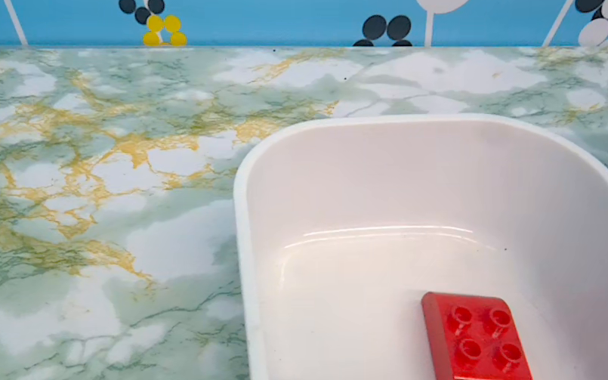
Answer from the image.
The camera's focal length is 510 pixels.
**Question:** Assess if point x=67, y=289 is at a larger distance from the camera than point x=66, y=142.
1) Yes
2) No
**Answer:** 2

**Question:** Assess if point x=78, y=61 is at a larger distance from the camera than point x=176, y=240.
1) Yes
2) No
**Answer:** 1

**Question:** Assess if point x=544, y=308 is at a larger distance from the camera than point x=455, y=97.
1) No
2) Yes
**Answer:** 1

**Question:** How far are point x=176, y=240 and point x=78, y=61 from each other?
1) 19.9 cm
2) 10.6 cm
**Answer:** 1

